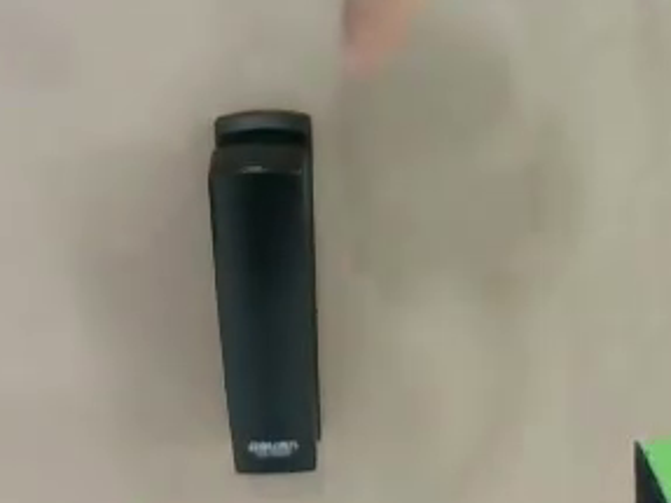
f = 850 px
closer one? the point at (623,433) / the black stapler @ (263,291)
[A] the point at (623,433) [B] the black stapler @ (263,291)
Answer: [B]
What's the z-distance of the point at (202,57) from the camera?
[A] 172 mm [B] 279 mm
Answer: [B]
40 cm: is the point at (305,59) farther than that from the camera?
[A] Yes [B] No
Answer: [B]
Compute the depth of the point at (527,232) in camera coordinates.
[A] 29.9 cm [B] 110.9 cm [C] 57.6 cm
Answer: [A]
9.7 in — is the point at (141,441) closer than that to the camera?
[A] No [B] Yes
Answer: [A]
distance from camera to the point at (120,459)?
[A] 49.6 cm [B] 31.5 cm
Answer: [B]
